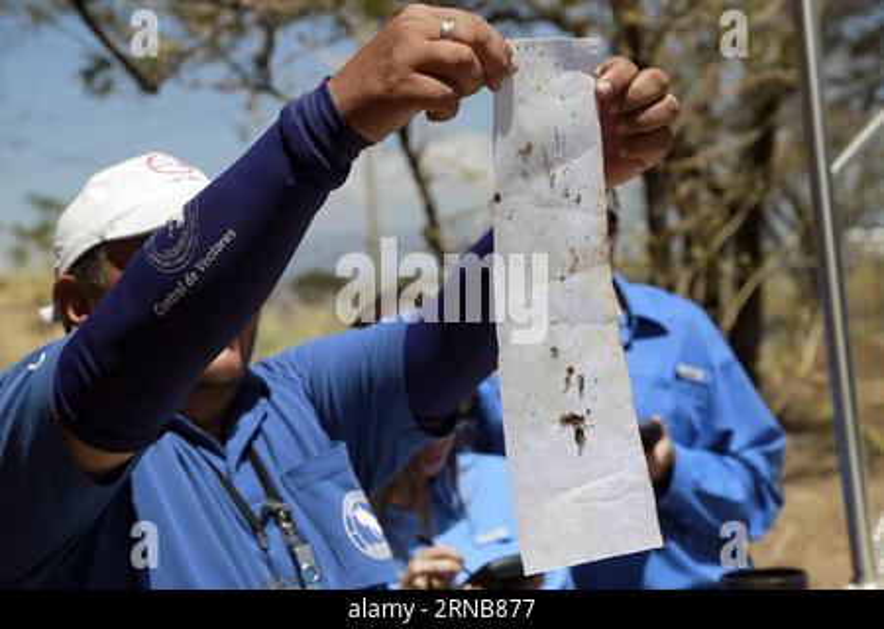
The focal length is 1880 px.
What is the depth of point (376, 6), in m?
4.445
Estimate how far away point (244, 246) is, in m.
1.781
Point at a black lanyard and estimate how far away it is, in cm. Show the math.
Position in the image: (279, 517)
Edges: (209, 460), (319, 588)
Span in the image = √((319 - 209)² + (588 - 460)²) = 169 px
Real span ≈ 19.4 cm
Distance = focal length · real span / span in the image = 1880 · 19.4 / 169 = 215.8 cm
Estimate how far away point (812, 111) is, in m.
2.889
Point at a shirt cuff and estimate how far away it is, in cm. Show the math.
Position in the image: (319, 140)
Edges: (303, 95), (336, 187)
Span in the image = √((336 - 303)² + (187 - 95)²) = 98 px
Real span ≈ 9.3 cm
Distance = focal length · real span / span in the image = 1880 · 9.3 / 98 = 178.4 cm
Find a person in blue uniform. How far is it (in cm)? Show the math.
Position in the image: (690, 441)
Edges: (611, 213), (710, 586)
Span in the image = √((710 - 611)² + (586 - 213)²) = 386 px
Real span ≈ 67.9 cm
Distance = focal length · real span / span in the image = 1880 · 67.9 / 386 = 330.7 cm
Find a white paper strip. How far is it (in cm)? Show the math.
Position in the image: (582, 323)
Edges: (539, 40), (582, 559)
Span in the image = √((582 - 539)² + (559 - 40)²) = 521 px
Real span ≈ 52.2 cm
Distance = focal length · real span / span in the image = 1880 · 52.2 / 521 = 188.4 cm
